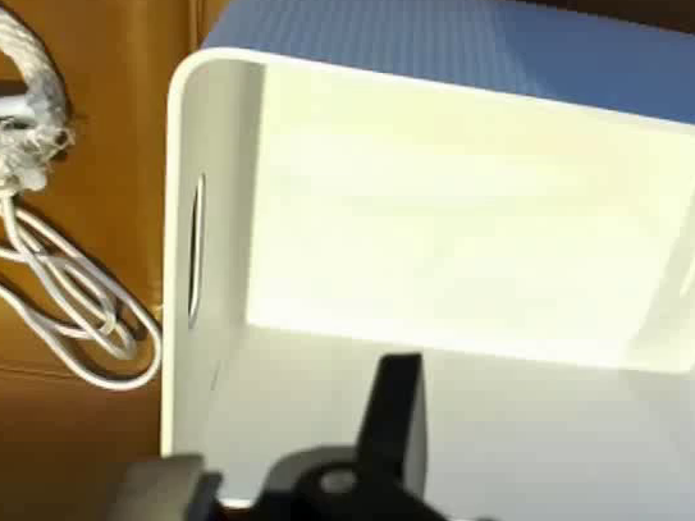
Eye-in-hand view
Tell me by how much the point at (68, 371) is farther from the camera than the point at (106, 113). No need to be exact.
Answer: about 9 centimetres
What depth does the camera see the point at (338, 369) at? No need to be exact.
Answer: about 68 centimetres
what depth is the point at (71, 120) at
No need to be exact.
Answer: about 63 centimetres
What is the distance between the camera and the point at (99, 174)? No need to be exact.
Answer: about 65 centimetres
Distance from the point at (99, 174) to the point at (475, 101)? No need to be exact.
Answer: about 25 centimetres
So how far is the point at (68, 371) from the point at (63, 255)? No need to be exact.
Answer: about 9 centimetres
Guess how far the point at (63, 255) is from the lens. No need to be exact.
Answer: about 68 centimetres
